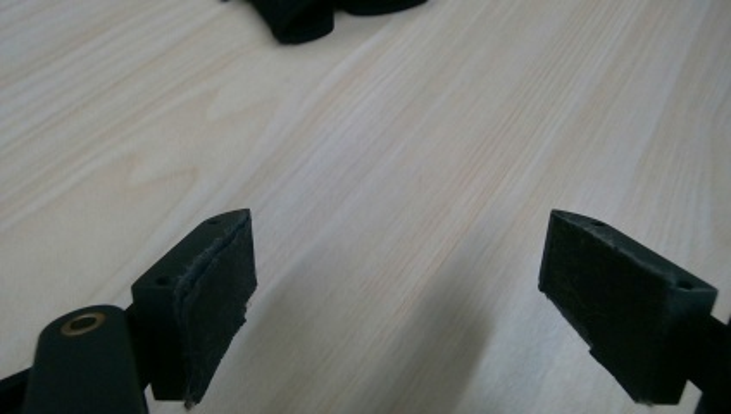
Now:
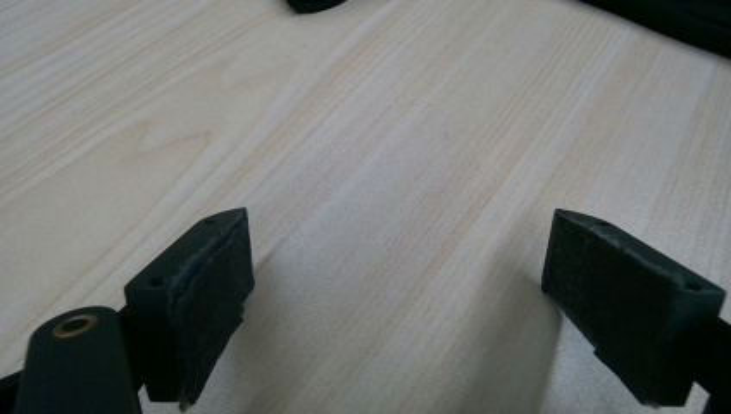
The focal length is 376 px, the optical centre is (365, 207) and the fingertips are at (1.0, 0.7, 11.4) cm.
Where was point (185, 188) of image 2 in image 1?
[173, 227]
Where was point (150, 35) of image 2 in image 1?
[134, 61]
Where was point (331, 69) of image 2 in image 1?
[315, 106]
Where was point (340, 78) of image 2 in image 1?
[323, 116]
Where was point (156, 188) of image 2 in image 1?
[144, 226]
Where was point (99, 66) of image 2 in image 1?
[81, 92]
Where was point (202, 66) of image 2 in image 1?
[187, 97]
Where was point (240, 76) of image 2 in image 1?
[225, 110]
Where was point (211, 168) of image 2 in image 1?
[198, 206]
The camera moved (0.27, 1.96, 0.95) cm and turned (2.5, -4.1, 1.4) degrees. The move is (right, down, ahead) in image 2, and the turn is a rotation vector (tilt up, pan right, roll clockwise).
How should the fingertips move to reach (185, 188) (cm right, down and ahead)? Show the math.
In image 1: (173, 227)
Lens distortion: small
Corrected for the turn = (173, 227) rotated by (-2.5, 4.1, -1.4) degrees = (206, 247)
Parallax in y = 247 − 188 = 59 px
Pixels from centre = 247 − 207 = 40 px
Depth = (focal length × move down − pixels from centre × move ahead) / parallax = (376 × 1.96 − 40 × 0.95) / 59 = (736.96 − 38) / 59 = 698.96 / 59 = 11.8 cm
Right of the camera = (x − centre x) × depth / focal length = (185 − 365) × 11.8 / 376 = -5.6 cm
Down from the camera = (y − centre y) × depth / focal length = (188 − 207) × 11.8 / 376 = -0.6 cm
Offset = (right, down, depth) − fingertips = (-5.6, -0.6, 11.8) − (1.0, 0.7, 11.4) = (-6.6, -1.3, 0.4) cm
Between the fingers? no
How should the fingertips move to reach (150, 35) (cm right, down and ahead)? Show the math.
In image 1: (134, 61)
Lens distortion: small
Corrected for the turn = (134, 61) rotated by (-2.5, 4.1, -1.4) degrees = (170, 90)
Parallax in y = 90 − 35 = 55 px
Pixels from centre = 90 − 207 = -117 px
Depth = (focal length × move down − pixels from centre × move ahead) / parallax = (376 × 1.96 − (-117) × 0.95) / 55 = (736.96 − (-111.15)) / 55 = 848.11 / 55 = 15.4 cm
Right of the camera = (x − centre x) × depth / focal length = (150 − 365) × 15.4 / 376 = -8.8 cm
Down from the camera = (y − centre y) × depth / focal length = (35 − 207) × 15.4 / 376 = -7.0 cm
Offset = (right, down, depth) − fingertips = (-8.8, -7.0, 15.4) − (1.0, 0.7, 11.4) = (-9.8, -7.7, 4.0) cm
Between the fingers? no
